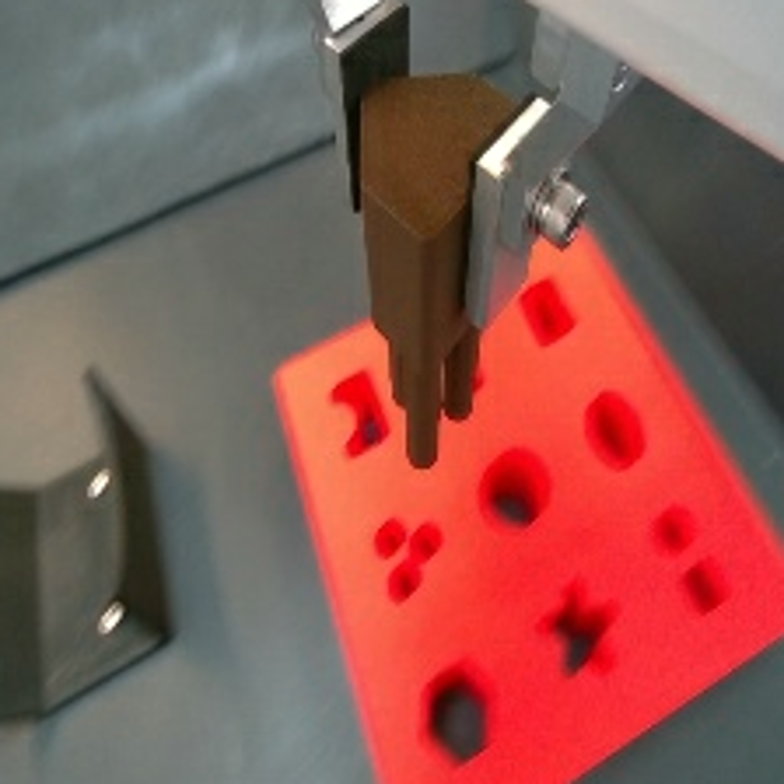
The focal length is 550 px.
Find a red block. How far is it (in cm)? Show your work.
Position in the image: (582, 558)
Edge pixels: (342, 625), (699, 411)
Size in pixels = √((699 − 342)² + (625 − 411)²) = 416 px
True size ≈ 23.0 cm
Depth = focal length × true size / size in pixels = 550 × 23.0 / 416 = 30.4 cm
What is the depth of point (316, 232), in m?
0.482
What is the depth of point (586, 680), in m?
0.271
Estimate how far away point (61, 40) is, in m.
0.470
